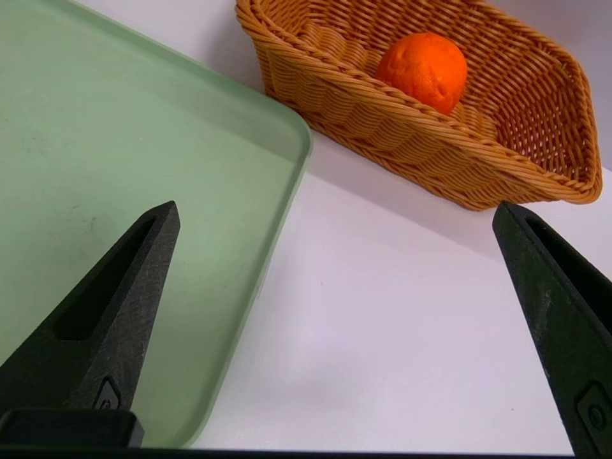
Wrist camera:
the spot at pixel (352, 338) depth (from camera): 274 millimeters
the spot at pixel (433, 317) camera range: 303 millimeters
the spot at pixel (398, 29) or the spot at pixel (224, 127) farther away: the spot at pixel (398, 29)
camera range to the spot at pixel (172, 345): 232 millimeters
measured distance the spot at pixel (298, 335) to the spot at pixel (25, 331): 151 millimeters
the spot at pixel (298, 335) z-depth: 262 millimeters
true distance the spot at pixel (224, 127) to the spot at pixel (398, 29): 209 millimeters
